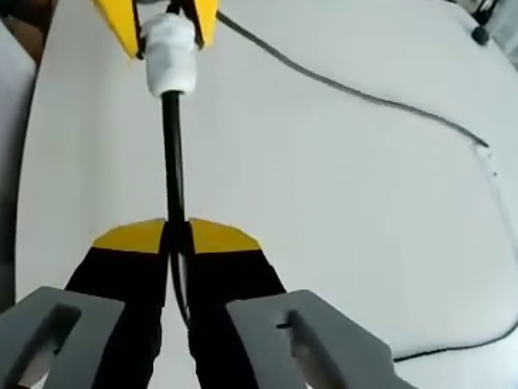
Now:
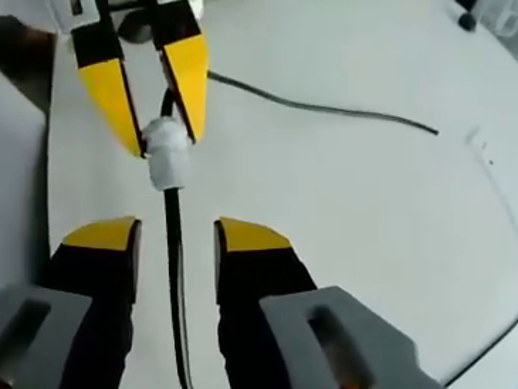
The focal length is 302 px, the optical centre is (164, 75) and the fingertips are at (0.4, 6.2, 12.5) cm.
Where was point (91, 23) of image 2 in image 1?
out of view
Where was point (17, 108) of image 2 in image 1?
[6, 50]
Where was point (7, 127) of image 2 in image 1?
out of view
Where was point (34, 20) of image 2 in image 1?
out of view
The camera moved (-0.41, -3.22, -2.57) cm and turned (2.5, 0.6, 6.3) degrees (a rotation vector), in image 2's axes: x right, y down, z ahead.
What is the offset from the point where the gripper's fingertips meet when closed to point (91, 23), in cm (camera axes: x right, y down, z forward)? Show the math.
In image 1: out of view, so can't triangulate
Depth by eye ≈ 14.9 cm
Right of the camera ≈ -3.7 cm
Down from the camera ≈ -2.7 cm
Offset = (right, down, depth) - fingertips = (-3.7, -2.7, 14.9) - (0.4, 6.2, 12.5) = (-4.1, -8.9, 2.4) cm
Between the fingers? no
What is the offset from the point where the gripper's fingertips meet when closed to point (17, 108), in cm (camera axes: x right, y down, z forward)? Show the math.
In image 1: (6, 50)
Lens distortion: too large to triangulate
Depth by eye ≈ 32.0 cm
Right of the camera ≈ -17.1 cm
Down from the camera ≈ 3.9 cm
Offset = (right, down, depth) - fingertips = (-17.1, 3.9, 32.0) - (0.4, 6.2, 12.5) = (-17.5, -2.3, 19.5) cm
Between the fingers? no
